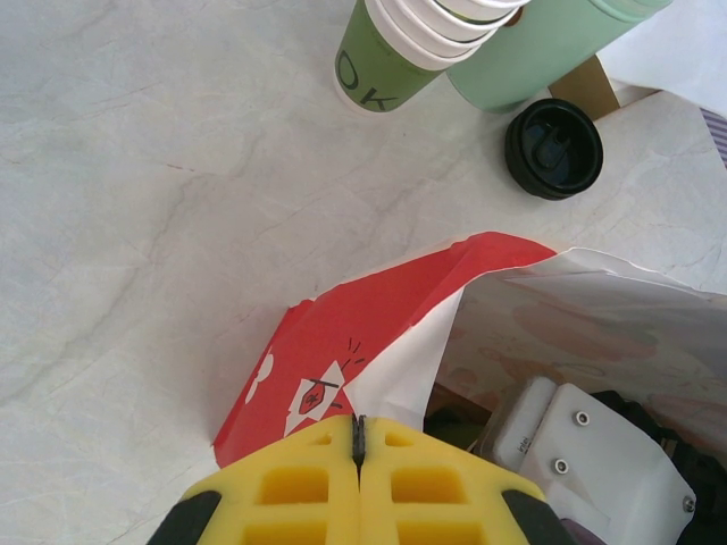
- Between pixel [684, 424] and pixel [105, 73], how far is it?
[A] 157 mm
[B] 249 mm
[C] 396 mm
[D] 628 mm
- [C]
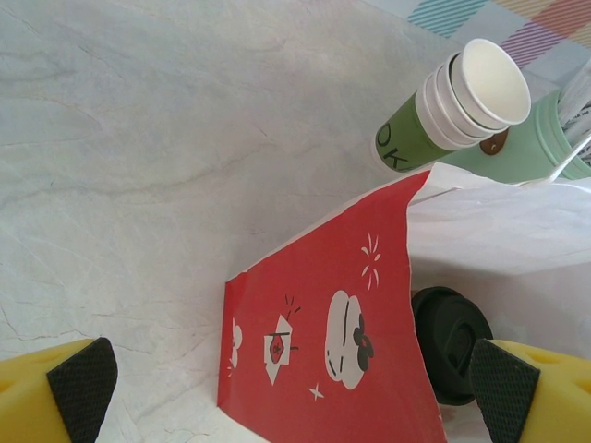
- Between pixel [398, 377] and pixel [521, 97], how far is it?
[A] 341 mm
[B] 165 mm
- [A]
